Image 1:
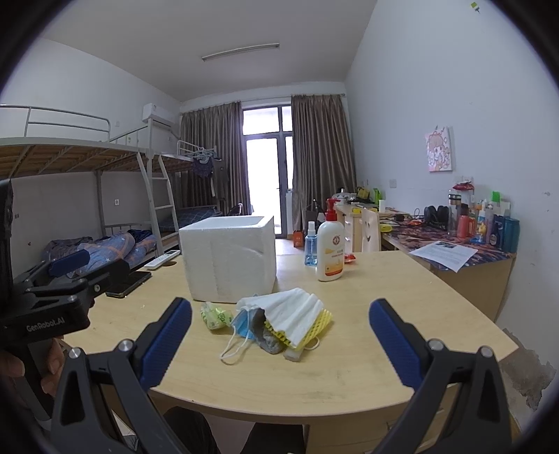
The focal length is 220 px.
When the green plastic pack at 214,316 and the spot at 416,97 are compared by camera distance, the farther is the spot at 416,97.
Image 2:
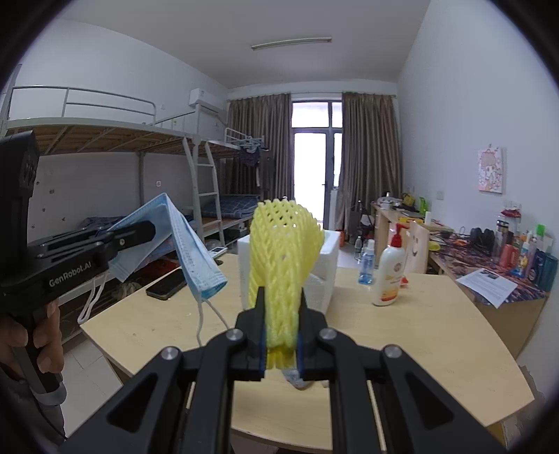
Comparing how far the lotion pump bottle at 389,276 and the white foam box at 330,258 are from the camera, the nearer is the white foam box.
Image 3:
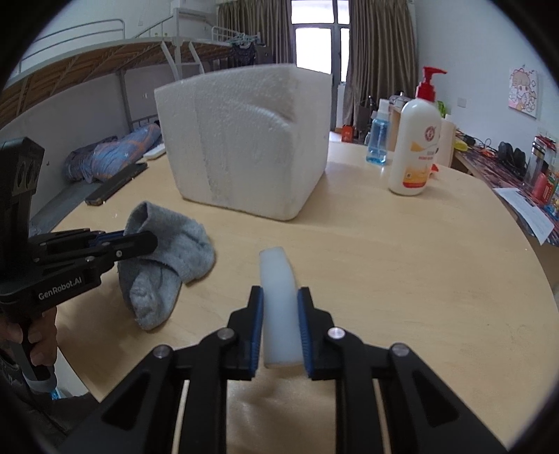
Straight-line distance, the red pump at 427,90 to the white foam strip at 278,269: 11 in.
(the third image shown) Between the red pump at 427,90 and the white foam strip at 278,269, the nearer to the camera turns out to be the white foam strip.
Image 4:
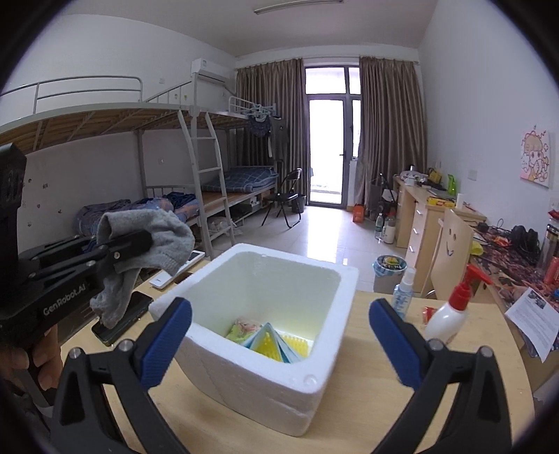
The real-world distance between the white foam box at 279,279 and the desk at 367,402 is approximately 9 in.
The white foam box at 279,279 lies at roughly 11 in from the camera.
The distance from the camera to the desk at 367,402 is 8 in.
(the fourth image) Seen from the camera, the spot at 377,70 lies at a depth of 93 in.
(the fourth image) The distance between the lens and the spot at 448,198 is 59 in.
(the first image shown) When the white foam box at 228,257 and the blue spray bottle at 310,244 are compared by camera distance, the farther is the blue spray bottle.
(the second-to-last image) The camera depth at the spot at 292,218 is 9 in.
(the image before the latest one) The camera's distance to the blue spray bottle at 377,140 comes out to 13 in.
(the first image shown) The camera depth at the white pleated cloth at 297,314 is 12 in.
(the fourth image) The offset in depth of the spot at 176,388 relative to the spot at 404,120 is -92 in.
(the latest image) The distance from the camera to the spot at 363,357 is 11 in.
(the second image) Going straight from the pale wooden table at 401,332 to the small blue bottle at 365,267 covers 9 in.
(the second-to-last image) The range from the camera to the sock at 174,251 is 7 in.
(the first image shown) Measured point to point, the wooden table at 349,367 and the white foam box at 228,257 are 11 in apart.
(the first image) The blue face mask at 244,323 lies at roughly 13 in from the camera.
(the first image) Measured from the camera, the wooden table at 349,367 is 9 in away.
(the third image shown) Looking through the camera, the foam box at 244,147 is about 7 in away.
